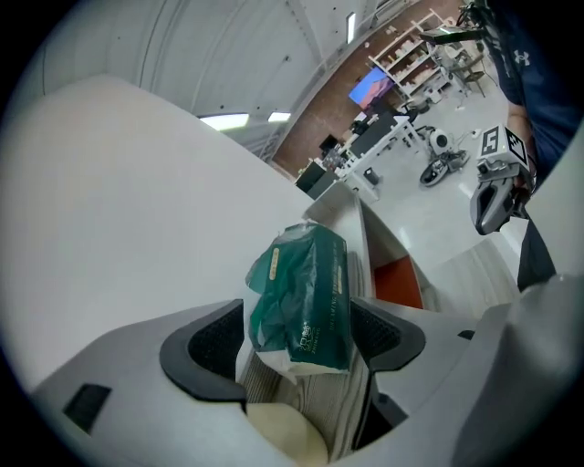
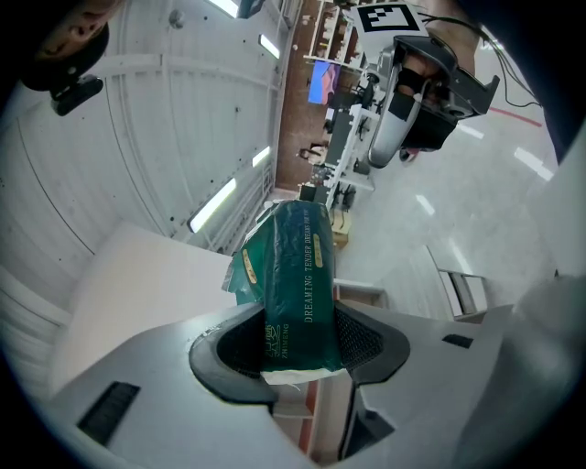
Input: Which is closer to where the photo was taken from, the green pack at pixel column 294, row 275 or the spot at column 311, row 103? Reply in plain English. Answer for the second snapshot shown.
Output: The green pack at pixel column 294, row 275 is nearer the lens.
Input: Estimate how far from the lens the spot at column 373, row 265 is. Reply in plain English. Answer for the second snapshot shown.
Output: That's 1.87 meters.
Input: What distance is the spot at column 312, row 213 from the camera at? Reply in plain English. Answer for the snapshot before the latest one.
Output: Close to 0.35 meters.
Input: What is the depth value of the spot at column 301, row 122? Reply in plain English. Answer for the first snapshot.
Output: Looks like 3.61 meters.
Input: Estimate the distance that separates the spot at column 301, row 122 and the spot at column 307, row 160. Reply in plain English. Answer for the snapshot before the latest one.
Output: My estimate is 1.22 meters.
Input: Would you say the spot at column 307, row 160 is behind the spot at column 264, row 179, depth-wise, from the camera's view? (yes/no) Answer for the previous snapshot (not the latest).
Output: yes
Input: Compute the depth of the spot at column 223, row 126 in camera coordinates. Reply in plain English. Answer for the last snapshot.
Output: Looks like 1.85 meters.
